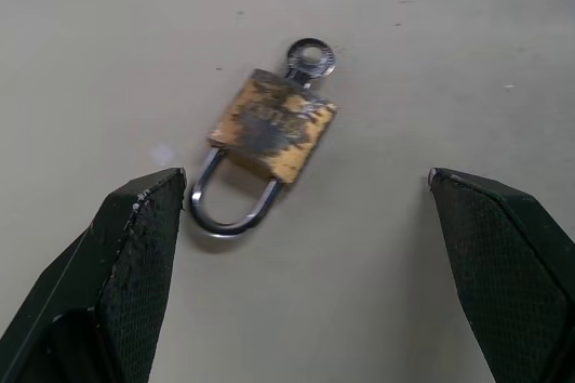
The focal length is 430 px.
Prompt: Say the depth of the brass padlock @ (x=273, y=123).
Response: 10.4 centimetres.

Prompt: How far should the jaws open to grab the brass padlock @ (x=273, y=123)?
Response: 2.3 centimetres.

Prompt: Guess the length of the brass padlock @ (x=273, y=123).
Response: 5.7 centimetres.

